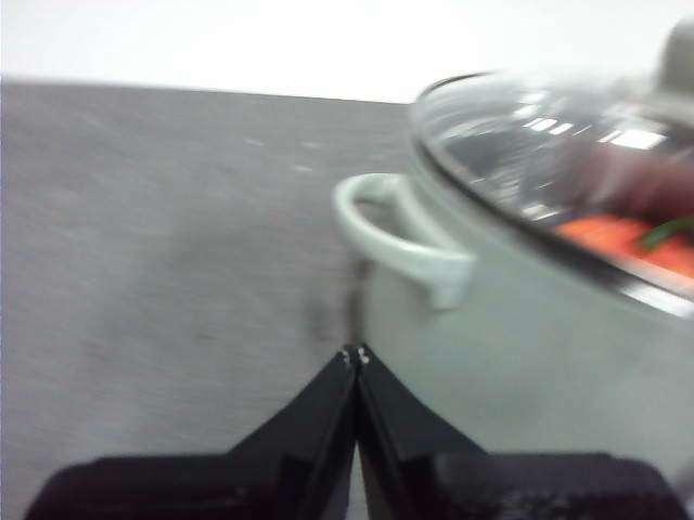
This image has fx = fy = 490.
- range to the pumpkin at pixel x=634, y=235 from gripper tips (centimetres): 25.4
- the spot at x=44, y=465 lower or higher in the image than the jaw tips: lower
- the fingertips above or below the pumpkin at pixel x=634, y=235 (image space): below
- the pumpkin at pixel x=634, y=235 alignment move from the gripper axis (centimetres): right: 17.5, then down: 2.2
